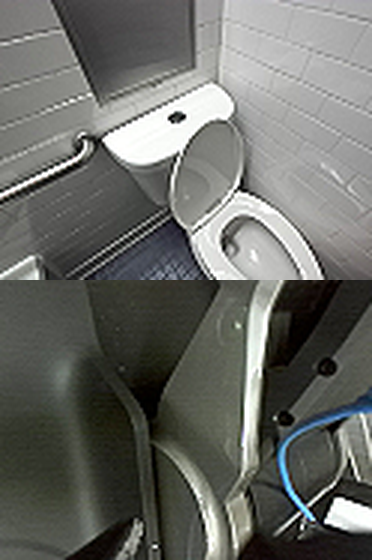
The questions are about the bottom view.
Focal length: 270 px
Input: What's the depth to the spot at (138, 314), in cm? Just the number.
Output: 25.0
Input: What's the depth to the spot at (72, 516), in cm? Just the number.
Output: 18.5
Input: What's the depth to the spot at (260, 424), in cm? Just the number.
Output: 14.1
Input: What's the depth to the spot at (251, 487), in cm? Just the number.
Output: 16.4
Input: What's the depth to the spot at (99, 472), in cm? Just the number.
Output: 18.5
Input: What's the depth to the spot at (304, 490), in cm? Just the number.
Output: 21.1
